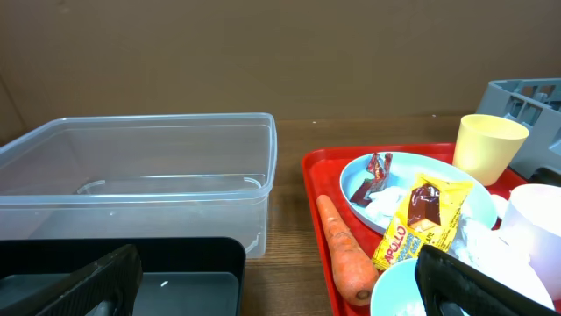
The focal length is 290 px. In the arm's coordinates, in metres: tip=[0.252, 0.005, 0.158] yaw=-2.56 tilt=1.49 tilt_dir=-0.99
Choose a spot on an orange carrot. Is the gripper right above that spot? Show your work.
Orange carrot: at (355, 272)
Where the gripper would land: below the picture
Error right in the picture ≈ 0.063 m
Error up in the picture ≈ 0.094 m
Picture right, in the arm's axes = (cos(yaw), sin(yaw)) = (cos(-2.56), sin(-2.56)) = (-0.836, -0.549)
Picture up, in the arm's axes = (-sin(yaw), cos(yaw)) = (0.549, -0.836)
Move = error right × picture right + error up × picture up = 0.063 × (-0.836, -0.549) + 0.094 × (0.549, -0.836) = (-0.001, -0.113) m
New position = tip + move = (0.252, 0.005) + (-0.001, -0.113) = (0.251, -0.108) m
Length of the move = √((-0.001)² + (-0.113)²) = 0.113 m
Lined up (within 0.02 m)? 0.113 ≥ 0.02, so no
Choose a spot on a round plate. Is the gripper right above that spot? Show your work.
Round plate: at (409, 163)
Where the gripper would land: below the picture
Error right in the picture ≈ 0.196 m
Error up in the picture ≈ 0.307 m
Picture right, in the arm's axes = (cos(yaw), sin(yaw)) = (cos(-2.56), sin(-2.56)) = (-0.836, -0.549)
Picture up, in the arm's axes = (-sin(yaw), cos(yaw)) = (0.549, -0.836)
Move = error right × picture right + error up × picture up = 0.196 × (-0.836, -0.549) + 0.307 × (0.549, -0.836) = (0.005, -0.364) m
New position = tip + move = (0.252, 0.005) + (0.005, -0.364) = (0.257, -0.359) m
Length of the move = √(0.005² + (-0.364)²) = 0.364 m
Lined up (within 0.02 m)? 0.364 ≥ 0.02, so no
